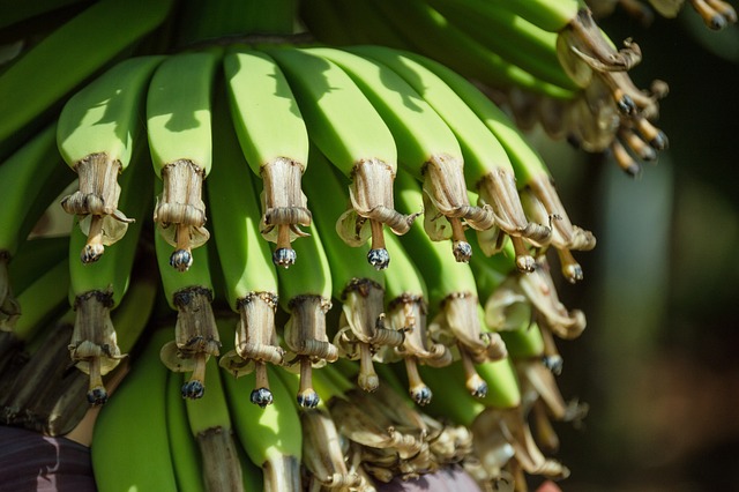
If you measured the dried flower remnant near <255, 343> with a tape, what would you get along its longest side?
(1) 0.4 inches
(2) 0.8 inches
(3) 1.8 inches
(3) 1.8 inches
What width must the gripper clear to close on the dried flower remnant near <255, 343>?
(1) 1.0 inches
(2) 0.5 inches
(1) 1.0 inches
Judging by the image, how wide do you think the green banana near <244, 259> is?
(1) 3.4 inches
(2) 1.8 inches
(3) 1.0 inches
(3) 1.0 inches
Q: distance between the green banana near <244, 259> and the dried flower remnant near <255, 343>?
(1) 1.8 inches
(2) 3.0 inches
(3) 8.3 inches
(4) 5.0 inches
(1) 1.8 inches
